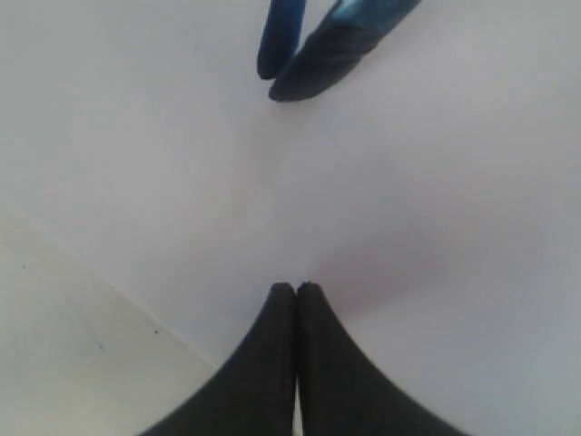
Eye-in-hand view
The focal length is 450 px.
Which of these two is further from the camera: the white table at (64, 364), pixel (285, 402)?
white table at (64, 364)

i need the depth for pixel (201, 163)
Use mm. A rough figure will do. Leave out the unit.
124

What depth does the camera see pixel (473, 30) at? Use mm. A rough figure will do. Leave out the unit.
148

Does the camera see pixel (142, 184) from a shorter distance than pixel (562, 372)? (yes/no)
yes

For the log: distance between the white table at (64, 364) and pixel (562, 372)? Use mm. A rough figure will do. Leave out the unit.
160

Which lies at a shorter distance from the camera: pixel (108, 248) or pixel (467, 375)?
pixel (108, 248)

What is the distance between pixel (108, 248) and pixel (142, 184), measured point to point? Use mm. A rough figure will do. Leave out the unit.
19

